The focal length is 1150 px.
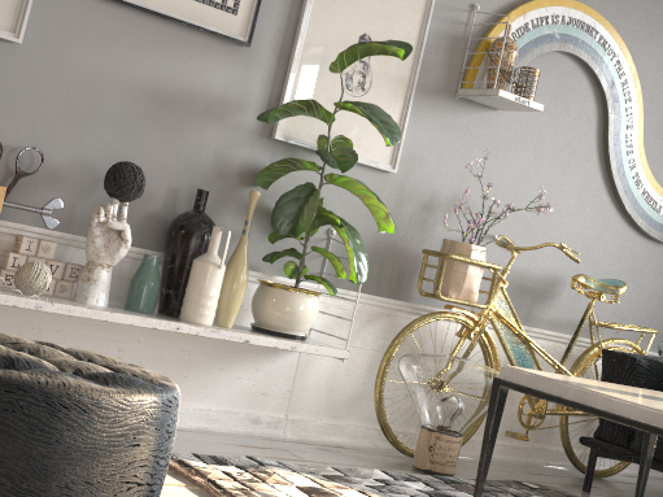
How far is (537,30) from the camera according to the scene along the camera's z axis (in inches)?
194

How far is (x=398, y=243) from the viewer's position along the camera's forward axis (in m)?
4.69

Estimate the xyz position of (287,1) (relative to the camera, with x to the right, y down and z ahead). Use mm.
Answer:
(-166, -926, 4289)

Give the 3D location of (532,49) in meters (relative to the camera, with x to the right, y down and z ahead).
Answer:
(0.88, -0.87, 4.91)

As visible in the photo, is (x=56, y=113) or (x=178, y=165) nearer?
(x=56, y=113)

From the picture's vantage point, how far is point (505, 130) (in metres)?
4.93

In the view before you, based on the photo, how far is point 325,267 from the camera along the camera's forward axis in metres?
4.50

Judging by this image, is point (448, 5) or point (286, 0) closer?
point (286, 0)

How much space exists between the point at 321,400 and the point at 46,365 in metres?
2.10

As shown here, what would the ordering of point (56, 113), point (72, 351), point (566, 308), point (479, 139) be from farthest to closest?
point (566, 308) → point (479, 139) → point (56, 113) → point (72, 351)

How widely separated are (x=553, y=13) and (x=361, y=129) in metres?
1.13

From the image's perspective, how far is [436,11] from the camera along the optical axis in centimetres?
466

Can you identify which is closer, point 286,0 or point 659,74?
point 286,0

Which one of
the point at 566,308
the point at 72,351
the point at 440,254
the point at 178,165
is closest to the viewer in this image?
the point at 72,351

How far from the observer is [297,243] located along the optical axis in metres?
4.44

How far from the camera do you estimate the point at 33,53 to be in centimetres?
382

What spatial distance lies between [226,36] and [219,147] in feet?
1.31

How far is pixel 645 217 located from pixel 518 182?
0.81 metres

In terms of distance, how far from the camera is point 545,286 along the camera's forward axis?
5149mm

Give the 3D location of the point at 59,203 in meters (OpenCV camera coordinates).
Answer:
(-0.86, -0.15, 3.72)

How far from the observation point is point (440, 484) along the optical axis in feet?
13.3

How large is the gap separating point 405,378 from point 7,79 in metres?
1.76

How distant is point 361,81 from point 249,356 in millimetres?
1139
